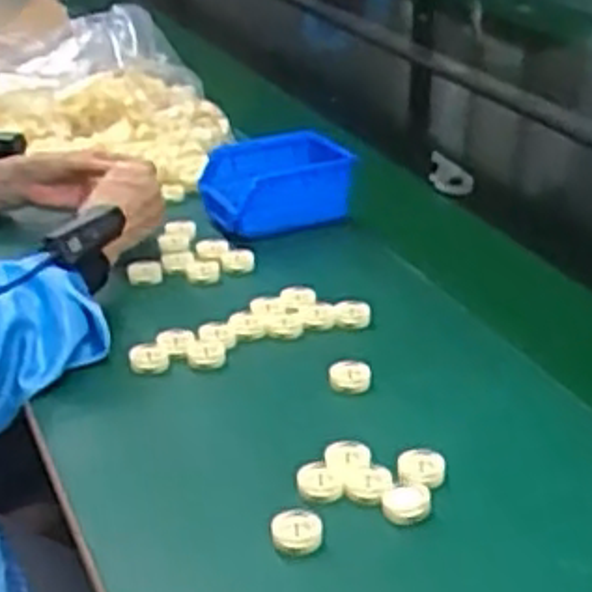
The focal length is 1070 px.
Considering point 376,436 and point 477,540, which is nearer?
point 477,540

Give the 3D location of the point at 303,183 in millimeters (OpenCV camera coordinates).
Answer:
(8, -113, 1079)

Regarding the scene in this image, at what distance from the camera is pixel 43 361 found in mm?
860

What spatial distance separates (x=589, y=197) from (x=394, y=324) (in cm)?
85.2

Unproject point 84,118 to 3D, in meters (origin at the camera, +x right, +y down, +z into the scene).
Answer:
(-0.261, -0.219, 1.337)

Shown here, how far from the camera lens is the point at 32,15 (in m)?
1.985

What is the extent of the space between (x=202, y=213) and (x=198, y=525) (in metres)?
0.506

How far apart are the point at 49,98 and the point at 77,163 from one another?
0.764ft

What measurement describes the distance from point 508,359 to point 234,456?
0.250 metres

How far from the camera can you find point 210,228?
112.1cm

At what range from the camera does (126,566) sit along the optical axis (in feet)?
2.165

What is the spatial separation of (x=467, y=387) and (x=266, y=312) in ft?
0.644

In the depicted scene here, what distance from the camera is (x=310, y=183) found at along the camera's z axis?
3.538 feet

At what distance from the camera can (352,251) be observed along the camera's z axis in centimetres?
105.1

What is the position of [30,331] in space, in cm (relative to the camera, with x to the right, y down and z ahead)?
(-20.9, 2.8, 85.0)

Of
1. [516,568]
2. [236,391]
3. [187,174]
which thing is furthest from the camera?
[187,174]

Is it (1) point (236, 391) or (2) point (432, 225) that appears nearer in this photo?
(1) point (236, 391)

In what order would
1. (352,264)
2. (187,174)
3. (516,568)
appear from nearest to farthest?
(516,568) < (352,264) < (187,174)

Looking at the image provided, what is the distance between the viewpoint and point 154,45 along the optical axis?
4.662 ft

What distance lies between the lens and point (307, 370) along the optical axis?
871 millimetres

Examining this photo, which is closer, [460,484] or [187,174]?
[460,484]

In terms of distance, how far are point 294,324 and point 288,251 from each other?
0.494 ft

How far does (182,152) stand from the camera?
1.256 metres
